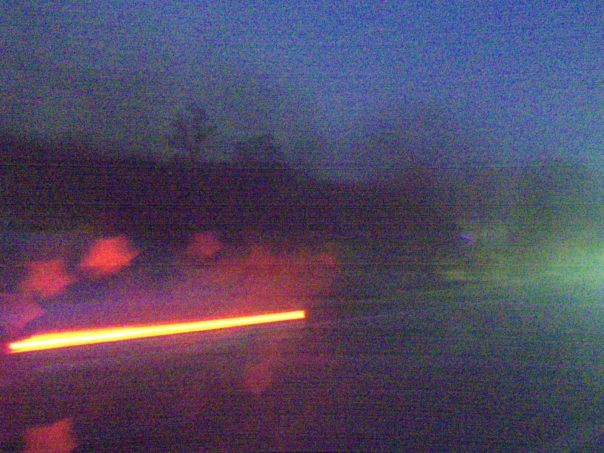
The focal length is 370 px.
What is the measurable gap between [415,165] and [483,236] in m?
4.59

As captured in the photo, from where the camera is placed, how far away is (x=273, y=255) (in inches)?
412

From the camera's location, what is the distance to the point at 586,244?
19875 millimetres

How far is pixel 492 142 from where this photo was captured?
1554 centimetres

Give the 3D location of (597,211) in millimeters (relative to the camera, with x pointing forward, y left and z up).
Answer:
(20587, -16754, 794)

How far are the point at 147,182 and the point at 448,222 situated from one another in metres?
11.8

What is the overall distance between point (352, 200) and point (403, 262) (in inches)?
109

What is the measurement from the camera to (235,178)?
471 inches

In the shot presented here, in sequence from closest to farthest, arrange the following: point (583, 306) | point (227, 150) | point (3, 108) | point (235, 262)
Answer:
point (235, 262)
point (583, 306)
point (3, 108)
point (227, 150)

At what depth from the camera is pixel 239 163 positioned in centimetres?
1216

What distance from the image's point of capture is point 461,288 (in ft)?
29.5

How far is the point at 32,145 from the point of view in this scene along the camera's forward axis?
9853 mm

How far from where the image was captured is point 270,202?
1177cm

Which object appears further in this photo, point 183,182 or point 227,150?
point 227,150

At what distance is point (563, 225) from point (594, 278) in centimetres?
896

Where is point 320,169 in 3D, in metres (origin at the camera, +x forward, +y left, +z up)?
(13.40, -0.68, 1.99)

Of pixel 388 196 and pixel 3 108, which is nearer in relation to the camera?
pixel 3 108

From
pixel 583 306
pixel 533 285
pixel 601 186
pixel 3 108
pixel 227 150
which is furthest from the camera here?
pixel 601 186

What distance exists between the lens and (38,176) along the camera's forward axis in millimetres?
9825

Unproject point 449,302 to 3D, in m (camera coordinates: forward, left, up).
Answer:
(7.58, -3.05, -1.51)

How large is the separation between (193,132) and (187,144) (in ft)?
1.66

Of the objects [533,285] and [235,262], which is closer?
[235,262]

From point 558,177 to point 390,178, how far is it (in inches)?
521
